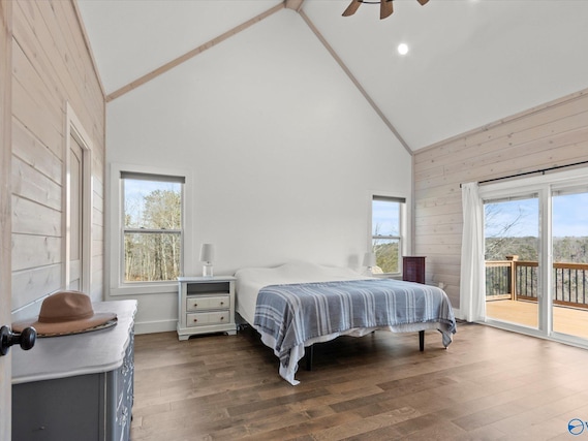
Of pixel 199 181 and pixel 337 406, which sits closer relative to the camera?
pixel 337 406

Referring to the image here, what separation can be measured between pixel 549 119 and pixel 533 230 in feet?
4.50

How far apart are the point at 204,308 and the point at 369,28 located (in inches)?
168

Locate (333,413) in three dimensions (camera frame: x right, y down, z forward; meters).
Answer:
(0.26, 1.30, 2.30)

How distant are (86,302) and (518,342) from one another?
4384 millimetres

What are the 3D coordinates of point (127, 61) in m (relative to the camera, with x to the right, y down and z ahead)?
(-1.80, -1.72, 3.74)

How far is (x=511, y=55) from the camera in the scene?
3.89 meters

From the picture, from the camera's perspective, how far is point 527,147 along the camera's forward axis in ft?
14.0

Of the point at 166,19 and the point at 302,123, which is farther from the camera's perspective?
the point at 302,123

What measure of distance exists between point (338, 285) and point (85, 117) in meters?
2.89

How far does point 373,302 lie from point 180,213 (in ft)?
9.04

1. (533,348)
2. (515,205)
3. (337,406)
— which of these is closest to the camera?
(337,406)

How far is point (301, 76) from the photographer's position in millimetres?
5217

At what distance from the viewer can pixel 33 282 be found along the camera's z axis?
1.65 m

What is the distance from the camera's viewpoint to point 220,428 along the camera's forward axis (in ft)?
7.00

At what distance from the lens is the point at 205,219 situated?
15.1 feet

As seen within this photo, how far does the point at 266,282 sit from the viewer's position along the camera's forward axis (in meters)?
4.12

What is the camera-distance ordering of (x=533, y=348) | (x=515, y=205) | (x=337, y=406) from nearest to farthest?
1. (x=337, y=406)
2. (x=533, y=348)
3. (x=515, y=205)

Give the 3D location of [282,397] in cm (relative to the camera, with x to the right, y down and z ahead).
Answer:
(-8, 131, 254)

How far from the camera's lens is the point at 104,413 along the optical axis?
1179mm

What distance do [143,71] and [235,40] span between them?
135 centimetres

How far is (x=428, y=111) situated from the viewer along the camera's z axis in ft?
17.1
